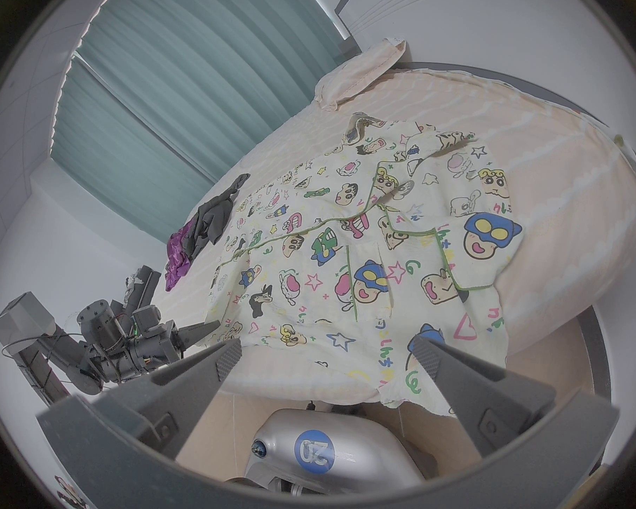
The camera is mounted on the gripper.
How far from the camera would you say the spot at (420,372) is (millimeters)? 125 millimeters.
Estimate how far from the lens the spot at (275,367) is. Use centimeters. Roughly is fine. 21 centimeters.
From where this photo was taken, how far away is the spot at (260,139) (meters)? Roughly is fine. 1.43 meters.
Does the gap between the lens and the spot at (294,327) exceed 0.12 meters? Yes.
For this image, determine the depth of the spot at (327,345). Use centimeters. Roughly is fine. 18 centimeters.
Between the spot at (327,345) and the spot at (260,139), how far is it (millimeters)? 1763 millimeters.
